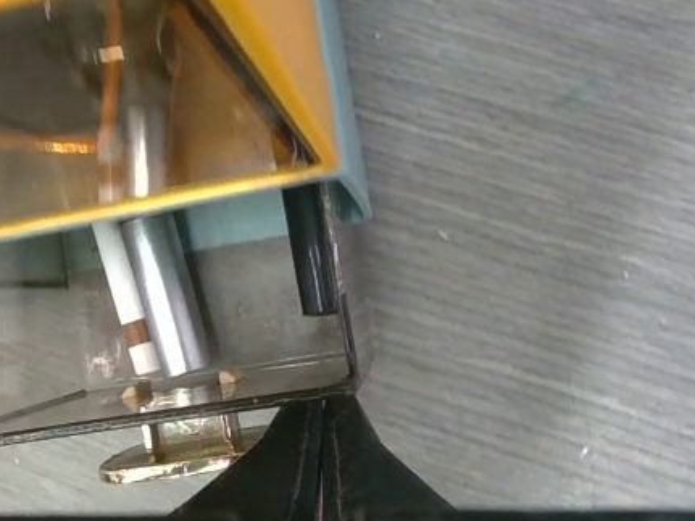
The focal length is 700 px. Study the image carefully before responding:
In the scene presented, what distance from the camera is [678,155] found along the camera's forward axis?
178 mm

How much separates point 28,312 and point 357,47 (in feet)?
0.363

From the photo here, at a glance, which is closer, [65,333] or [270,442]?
[270,442]

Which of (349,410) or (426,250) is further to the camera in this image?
(426,250)

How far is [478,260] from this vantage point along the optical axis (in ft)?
0.594

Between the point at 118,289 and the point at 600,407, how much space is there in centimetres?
12.5

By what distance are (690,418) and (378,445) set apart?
10.8 cm

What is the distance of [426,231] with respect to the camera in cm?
18.3

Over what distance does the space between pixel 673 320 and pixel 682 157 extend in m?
0.041

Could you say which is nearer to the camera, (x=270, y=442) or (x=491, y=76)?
(x=270, y=442)

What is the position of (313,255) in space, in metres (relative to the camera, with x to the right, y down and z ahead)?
(-0.007, -0.001, 0.145)

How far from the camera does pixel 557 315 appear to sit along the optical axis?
178 mm

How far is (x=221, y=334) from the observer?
18.5cm

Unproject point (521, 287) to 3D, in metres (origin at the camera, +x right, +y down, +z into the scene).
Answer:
(0.045, 0.007, 0.180)

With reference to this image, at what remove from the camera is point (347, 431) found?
0.111 metres

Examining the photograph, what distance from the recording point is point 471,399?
179 millimetres

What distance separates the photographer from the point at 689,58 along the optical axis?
179 millimetres

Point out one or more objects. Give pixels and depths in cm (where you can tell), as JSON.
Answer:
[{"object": "black tube", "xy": [312, 270], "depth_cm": 14.6}, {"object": "clear bottom drawer", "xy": [142, 383]}]
